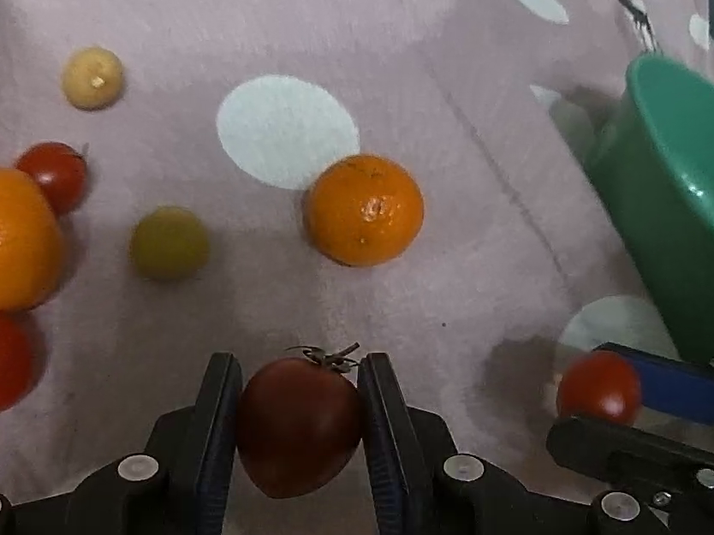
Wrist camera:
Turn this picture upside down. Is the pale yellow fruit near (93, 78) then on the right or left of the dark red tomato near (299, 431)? Right
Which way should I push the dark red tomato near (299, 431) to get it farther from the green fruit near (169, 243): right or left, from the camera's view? Right
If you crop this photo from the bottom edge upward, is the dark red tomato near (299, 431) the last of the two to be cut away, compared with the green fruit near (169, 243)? No
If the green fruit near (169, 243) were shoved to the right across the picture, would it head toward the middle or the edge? The middle
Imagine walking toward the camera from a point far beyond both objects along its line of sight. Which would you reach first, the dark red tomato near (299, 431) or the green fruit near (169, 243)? The green fruit
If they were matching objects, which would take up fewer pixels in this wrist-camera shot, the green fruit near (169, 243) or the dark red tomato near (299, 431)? The green fruit
